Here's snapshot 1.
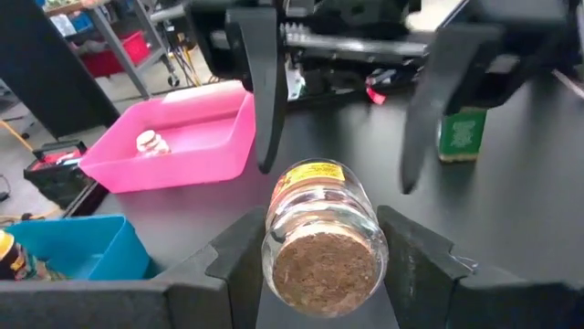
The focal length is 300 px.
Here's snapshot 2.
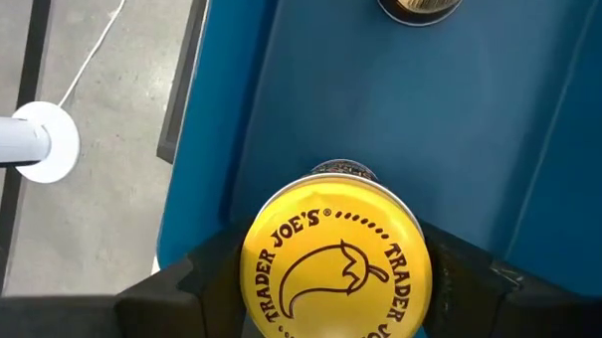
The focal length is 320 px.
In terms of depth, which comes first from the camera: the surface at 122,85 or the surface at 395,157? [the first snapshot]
the surface at 395,157

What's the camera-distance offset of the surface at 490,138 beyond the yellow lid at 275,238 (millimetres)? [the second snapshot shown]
106 millimetres

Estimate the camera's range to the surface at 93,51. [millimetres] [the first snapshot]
2620 millimetres

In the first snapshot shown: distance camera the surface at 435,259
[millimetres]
67 millimetres

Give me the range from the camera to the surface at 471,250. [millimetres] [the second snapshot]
78 millimetres

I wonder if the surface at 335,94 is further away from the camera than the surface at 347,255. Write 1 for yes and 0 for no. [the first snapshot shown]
1

